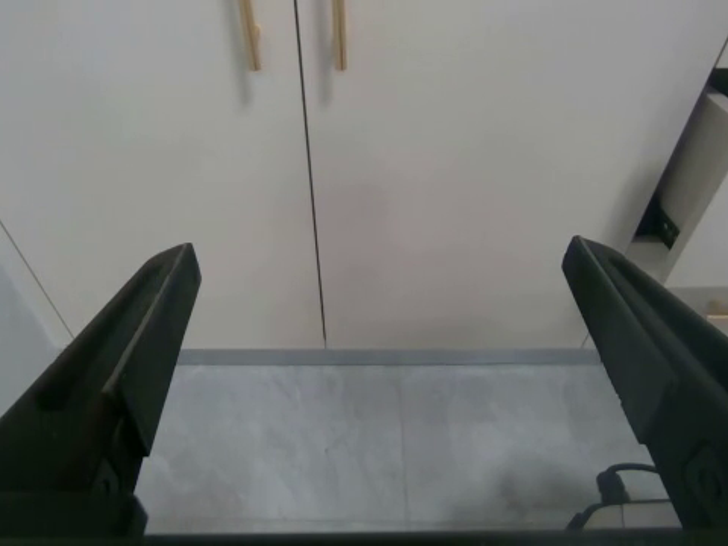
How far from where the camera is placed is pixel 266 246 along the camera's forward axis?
63.7 cm

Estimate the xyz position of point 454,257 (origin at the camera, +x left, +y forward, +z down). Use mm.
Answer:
(-120, 660, -21)

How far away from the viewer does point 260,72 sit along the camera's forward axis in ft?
1.59

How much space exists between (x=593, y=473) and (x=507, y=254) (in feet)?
1.22

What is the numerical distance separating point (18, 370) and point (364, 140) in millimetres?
585

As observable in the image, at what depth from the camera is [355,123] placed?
525 mm

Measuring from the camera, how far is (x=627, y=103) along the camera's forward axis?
0.52 meters

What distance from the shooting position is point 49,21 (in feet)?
1.46

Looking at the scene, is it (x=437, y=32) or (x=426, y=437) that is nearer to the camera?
(x=437, y=32)

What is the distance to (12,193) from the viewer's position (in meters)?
0.57

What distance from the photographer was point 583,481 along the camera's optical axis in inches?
28.68

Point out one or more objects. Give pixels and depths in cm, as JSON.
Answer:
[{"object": "cabinet doors", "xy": [470, 167], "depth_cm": 56.6}]

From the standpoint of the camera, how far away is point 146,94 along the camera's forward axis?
496 mm

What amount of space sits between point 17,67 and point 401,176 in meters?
0.41

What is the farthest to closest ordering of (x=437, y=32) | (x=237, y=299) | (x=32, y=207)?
(x=237, y=299) > (x=32, y=207) > (x=437, y=32)

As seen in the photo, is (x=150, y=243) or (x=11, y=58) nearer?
(x=11, y=58)

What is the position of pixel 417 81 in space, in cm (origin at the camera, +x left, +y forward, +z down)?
(-5.4, 49.6, -19.4)

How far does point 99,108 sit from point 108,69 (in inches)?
1.85
